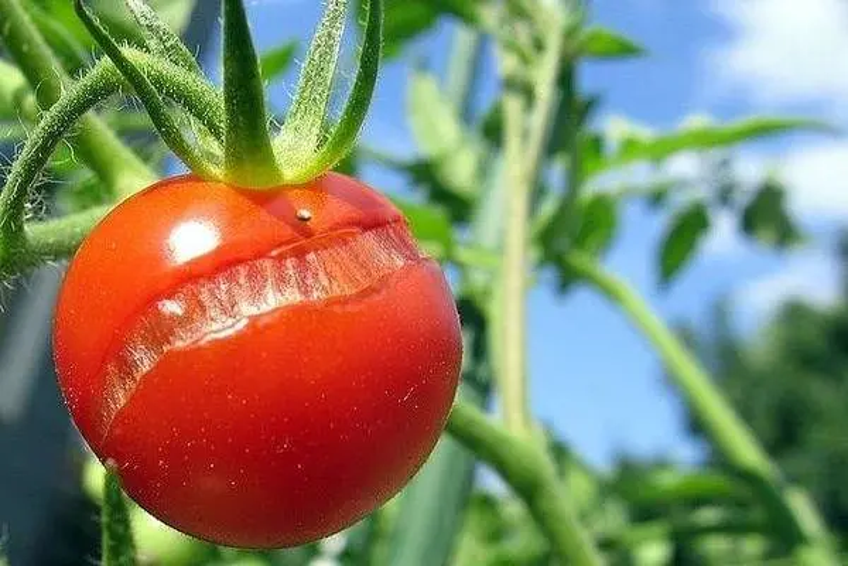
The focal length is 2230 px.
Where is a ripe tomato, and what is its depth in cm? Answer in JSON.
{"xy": [257, 355], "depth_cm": 17.4}
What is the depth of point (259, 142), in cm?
17.7
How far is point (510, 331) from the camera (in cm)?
25.6
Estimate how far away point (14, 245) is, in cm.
18.7
